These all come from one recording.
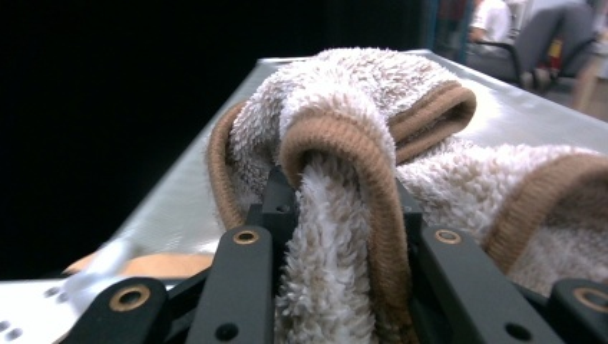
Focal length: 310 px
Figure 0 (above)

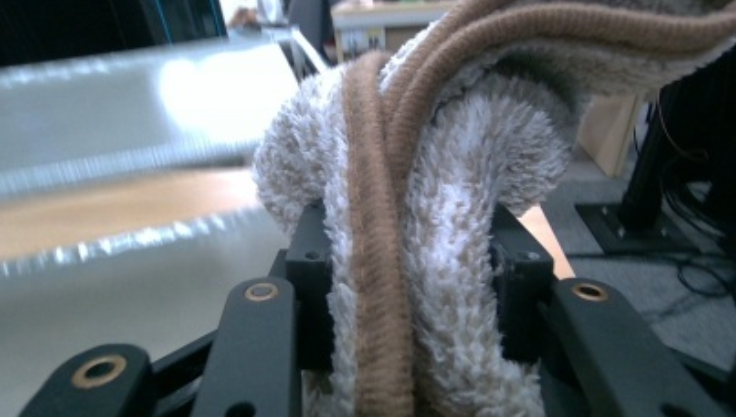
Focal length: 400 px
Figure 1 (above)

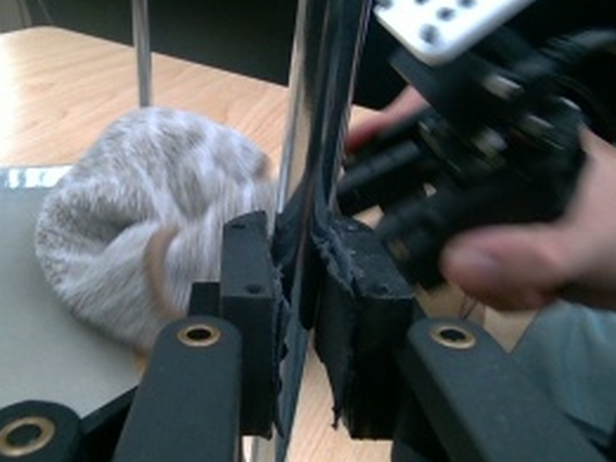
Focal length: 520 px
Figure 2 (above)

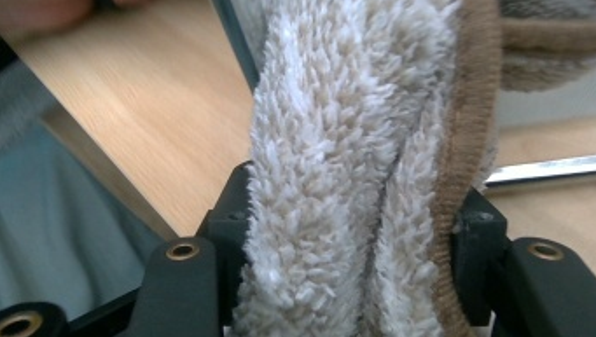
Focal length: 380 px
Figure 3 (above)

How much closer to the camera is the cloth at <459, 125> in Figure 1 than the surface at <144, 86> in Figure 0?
0.88 m
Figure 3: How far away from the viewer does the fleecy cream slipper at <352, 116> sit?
approx. 0.07 m
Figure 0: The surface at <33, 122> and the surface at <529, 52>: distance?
approx. 3.38 m
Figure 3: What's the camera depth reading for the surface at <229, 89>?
approx. 0.23 m
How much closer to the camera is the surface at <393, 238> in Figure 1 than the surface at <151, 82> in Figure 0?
0.90 m
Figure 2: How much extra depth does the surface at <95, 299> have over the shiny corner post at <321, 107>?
approx. 0.13 m
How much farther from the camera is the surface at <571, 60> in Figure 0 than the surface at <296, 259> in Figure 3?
2.71 m
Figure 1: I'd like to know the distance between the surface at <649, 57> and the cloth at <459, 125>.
approx. 0.04 m
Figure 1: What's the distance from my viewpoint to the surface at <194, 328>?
approx. 0.34 m
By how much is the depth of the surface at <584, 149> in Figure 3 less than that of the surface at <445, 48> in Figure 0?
1.57 m
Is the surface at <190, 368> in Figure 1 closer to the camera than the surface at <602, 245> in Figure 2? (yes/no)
yes
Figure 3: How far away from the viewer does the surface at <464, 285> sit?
approx. 0.07 m
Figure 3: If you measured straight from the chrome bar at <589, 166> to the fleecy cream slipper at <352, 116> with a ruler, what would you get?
approx. 0.15 m
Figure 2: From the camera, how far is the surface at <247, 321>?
approx. 0.08 m
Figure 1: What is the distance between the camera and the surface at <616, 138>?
approx. 1.73 m
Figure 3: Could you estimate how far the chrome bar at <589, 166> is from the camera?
approx. 0.16 m
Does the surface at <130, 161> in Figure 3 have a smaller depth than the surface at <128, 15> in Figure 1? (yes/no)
yes
